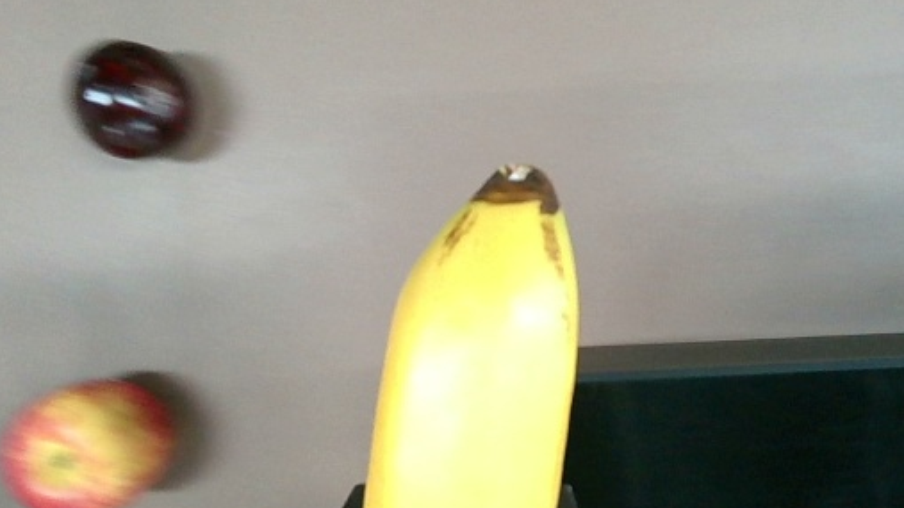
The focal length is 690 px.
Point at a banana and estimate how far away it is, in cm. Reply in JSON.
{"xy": [480, 368], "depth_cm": 11.7}
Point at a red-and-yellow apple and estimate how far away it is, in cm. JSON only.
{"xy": [88, 448], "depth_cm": 35.4}
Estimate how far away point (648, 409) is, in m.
0.409
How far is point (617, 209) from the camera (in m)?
0.397
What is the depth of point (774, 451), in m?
0.410
